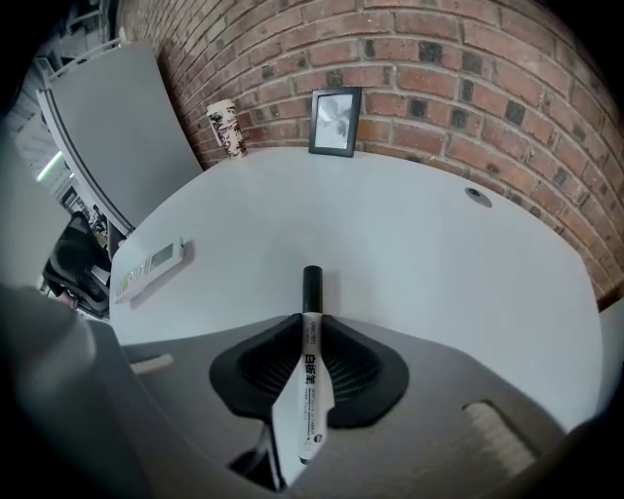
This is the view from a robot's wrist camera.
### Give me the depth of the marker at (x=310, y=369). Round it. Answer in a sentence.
Measured from the camera, the marker at (x=310, y=369) is 9cm away.

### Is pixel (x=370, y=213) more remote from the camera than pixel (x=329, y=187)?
No.

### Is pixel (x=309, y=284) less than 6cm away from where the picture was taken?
No.

